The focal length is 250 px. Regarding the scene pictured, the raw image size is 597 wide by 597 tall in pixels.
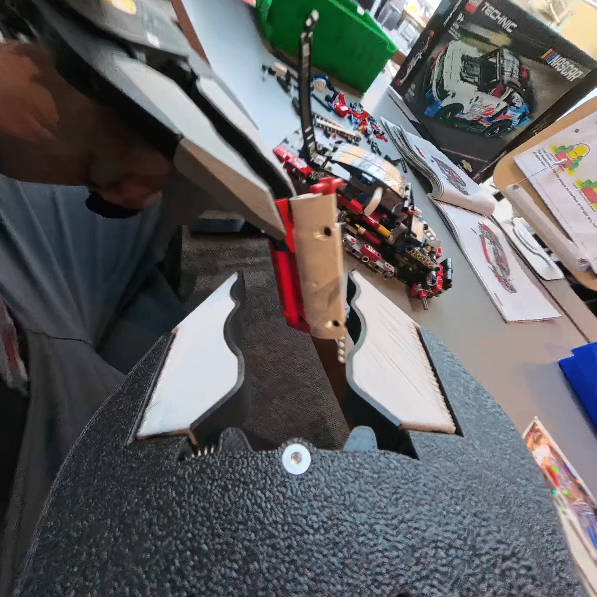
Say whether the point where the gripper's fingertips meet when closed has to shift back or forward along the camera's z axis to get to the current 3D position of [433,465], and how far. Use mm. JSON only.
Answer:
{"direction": "back", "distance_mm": 98}

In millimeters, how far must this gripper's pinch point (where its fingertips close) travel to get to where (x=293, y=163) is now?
139

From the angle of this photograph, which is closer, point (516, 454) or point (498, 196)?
point (516, 454)

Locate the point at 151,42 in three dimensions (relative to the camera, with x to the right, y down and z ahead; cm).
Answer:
(-7.2, -12.5, 12.3)

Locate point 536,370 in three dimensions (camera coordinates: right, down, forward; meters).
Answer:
(0.330, 0.100, 0.348)

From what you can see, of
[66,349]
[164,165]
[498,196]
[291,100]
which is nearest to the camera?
[164,165]

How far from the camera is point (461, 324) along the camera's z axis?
320 mm

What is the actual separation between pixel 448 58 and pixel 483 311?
0.74 metres

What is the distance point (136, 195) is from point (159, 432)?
0.535 feet

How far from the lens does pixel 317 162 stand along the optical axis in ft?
0.79

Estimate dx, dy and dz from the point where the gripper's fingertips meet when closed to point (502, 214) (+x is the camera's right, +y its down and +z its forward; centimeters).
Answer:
(53.2, -20.5, 50.1)

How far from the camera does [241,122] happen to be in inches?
5.93

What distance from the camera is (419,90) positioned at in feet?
2.44

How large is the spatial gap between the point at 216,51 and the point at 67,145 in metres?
0.39

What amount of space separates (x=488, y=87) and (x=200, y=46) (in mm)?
661

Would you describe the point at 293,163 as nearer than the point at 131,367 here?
Yes

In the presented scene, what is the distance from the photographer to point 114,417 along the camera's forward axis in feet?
0.21

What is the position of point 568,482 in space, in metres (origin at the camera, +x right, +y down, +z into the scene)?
(0.284, 0.193, 0.263)

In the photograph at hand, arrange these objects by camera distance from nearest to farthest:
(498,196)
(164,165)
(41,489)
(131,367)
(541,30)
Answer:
(164,165) → (41,489) → (131,367) → (541,30) → (498,196)

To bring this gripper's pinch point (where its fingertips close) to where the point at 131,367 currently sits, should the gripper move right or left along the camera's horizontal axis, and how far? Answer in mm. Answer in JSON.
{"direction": "left", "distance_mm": 220}

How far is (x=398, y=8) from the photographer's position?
2.84 m

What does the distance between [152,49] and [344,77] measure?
25.29 inches

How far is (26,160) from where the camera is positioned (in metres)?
0.14

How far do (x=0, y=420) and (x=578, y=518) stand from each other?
1.611 feet

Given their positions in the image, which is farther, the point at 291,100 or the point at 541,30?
the point at 541,30

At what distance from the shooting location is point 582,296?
1.12 m

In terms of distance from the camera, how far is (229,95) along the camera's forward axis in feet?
0.52
